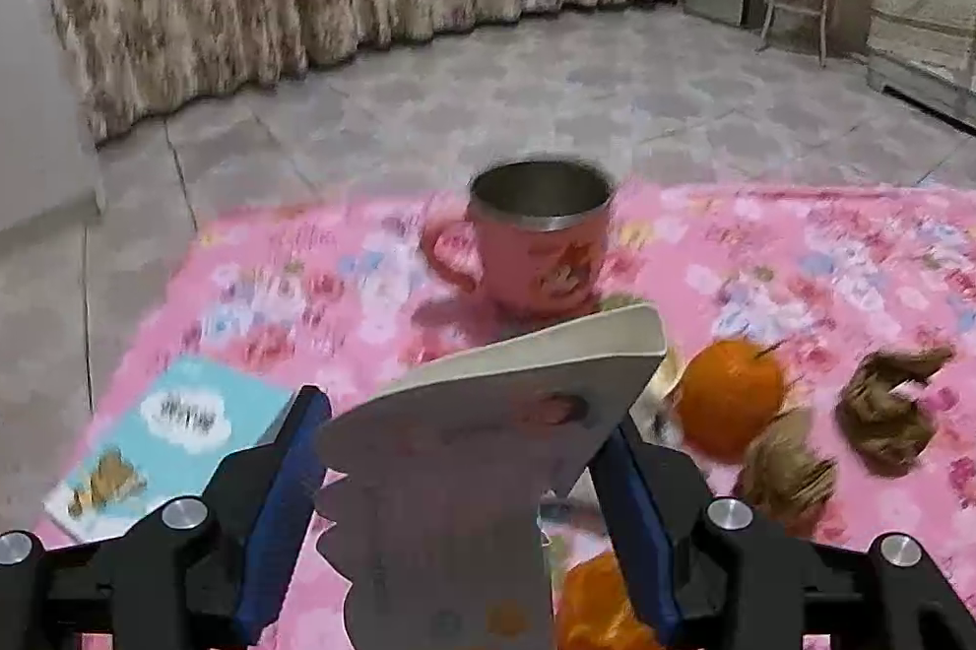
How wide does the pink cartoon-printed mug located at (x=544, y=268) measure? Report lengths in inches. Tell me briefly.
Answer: In reality, the pink cartoon-printed mug located at (x=544, y=268) is 3.4 in wide.
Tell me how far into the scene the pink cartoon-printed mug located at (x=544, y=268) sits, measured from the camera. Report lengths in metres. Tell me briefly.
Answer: The pink cartoon-printed mug located at (x=544, y=268) lies at roughly 0.306 m from the camera.
